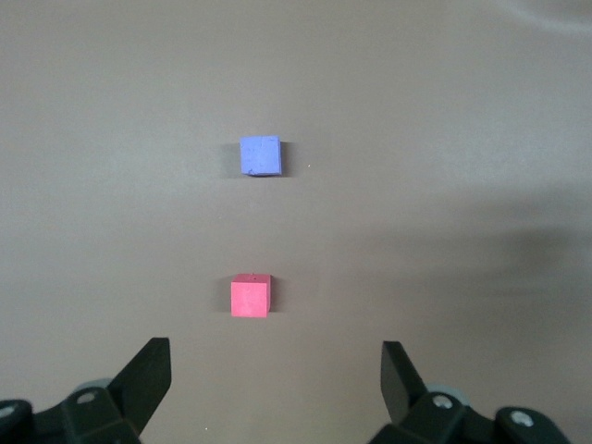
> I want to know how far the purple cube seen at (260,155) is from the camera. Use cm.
~57.2cm
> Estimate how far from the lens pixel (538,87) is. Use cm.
~61.0cm
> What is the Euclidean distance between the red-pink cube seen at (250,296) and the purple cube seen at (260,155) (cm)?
~23.0cm
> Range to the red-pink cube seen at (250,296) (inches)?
~23.4in
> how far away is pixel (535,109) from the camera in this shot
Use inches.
~24.1in
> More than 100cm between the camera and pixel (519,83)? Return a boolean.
False
